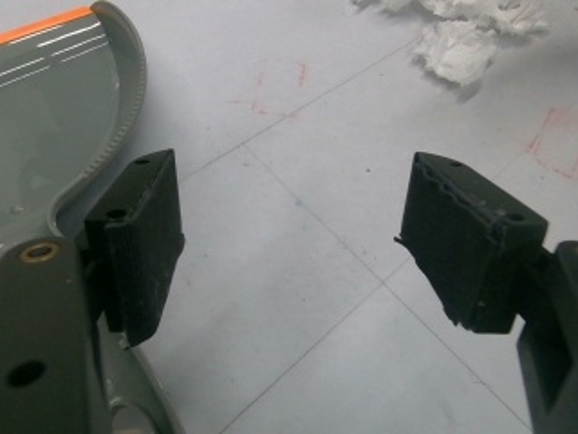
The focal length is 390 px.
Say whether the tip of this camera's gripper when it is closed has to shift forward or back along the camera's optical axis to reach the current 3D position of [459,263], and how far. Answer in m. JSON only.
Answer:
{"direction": "back", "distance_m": 0.018}

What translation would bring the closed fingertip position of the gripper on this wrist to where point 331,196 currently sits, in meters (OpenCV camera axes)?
(0.020, -0.005, 0.076)

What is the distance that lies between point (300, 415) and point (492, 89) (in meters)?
0.20

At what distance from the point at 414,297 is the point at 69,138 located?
0.17 meters

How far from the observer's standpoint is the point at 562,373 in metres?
0.07

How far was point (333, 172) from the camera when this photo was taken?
0.19 meters

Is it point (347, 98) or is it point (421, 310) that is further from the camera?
point (347, 98)

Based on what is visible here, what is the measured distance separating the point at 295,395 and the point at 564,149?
0.19m

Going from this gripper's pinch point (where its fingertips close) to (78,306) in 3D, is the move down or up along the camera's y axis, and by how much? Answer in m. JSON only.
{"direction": "down", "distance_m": 0.019}

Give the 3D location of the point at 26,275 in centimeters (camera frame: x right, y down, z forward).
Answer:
(-4.7, 1.1, 6.8)

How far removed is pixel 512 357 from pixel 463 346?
1.9 cm

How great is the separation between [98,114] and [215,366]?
0.449 feet

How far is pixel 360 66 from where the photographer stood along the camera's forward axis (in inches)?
9.08

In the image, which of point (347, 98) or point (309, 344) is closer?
point (309, 344)

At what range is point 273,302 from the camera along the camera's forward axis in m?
0.15

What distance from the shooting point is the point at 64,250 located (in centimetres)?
7.5

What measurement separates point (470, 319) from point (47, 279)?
8.6cm

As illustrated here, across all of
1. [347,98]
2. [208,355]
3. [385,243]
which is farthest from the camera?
[347,98]

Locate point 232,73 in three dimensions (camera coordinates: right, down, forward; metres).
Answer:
(-0.032, -0.080, 0.218)

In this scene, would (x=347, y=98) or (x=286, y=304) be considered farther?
(x=347, y=98)

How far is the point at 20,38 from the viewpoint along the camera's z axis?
0.21 metres

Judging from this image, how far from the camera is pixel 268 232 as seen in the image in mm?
171

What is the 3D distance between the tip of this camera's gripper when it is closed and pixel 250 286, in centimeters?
6.1

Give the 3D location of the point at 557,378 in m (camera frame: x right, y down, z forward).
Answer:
(0.044, 0.027, 0.066)

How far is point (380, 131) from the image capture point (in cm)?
20.6

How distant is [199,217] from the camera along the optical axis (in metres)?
0.17

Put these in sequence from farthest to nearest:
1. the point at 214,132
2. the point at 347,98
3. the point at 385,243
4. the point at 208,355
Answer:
the point at 347,98
the point at 214,132
the point at 385,243
the point at 208,355
